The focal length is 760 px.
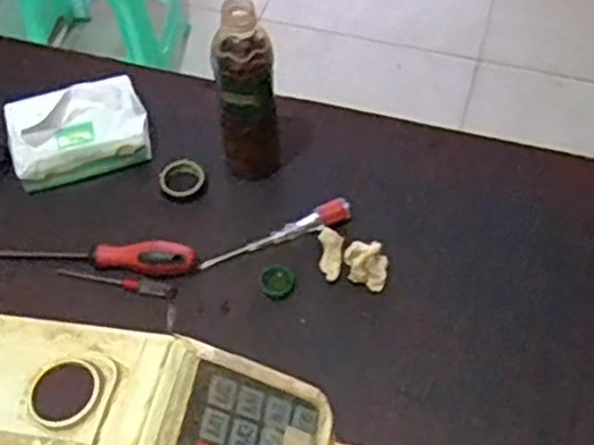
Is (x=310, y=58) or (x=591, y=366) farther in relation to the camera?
(x=310, y=58)

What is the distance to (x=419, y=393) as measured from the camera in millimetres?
695

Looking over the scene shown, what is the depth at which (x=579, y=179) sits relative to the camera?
817mm

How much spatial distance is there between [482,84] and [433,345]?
135.3 centimetres

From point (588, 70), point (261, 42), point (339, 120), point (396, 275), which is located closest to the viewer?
point (261, 42)

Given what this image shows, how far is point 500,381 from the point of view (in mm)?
702

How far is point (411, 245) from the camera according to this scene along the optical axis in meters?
0.771

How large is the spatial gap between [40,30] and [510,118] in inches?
49.20

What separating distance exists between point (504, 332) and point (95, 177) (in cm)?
45.1

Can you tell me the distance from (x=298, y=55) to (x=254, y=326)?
1.429 meters

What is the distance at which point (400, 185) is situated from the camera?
0.805 m

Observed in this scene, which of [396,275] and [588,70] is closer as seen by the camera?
[396,275]

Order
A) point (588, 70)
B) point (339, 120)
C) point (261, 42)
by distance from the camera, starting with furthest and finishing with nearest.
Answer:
1. point (588, 70)
2. point (339, 120)
3. point (261, 42)

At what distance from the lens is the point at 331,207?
2.535 ft

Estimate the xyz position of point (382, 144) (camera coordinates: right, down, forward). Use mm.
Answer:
(93, -85, 834)

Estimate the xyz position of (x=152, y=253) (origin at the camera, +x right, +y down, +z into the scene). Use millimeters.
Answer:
(-141, 30, 731)

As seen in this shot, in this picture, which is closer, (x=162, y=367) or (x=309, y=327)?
(x=162, y=367)

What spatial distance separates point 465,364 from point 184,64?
53.65 inches

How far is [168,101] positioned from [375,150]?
0.778 ft

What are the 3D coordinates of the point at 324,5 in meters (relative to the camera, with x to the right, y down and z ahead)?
(0.071, -0.570, 1.990)

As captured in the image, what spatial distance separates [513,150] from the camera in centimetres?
83.9

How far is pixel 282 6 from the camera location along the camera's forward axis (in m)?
2.002

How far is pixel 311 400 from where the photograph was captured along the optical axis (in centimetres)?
39.5
